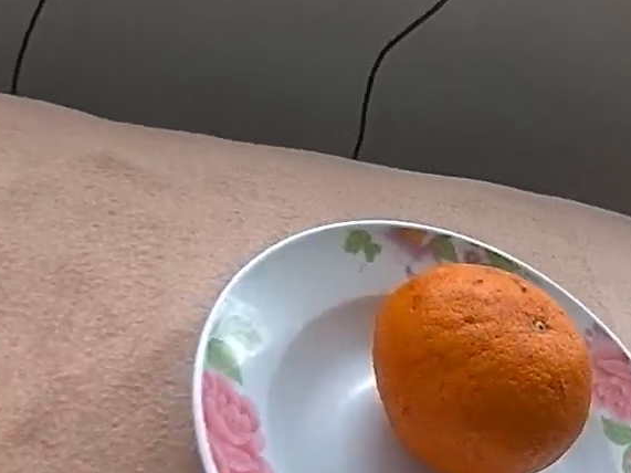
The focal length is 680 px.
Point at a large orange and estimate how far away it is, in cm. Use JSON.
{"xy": [479, 363], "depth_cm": 19.5}
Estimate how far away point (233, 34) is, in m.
0.399
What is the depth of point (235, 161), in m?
0.299
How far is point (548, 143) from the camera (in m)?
0.539
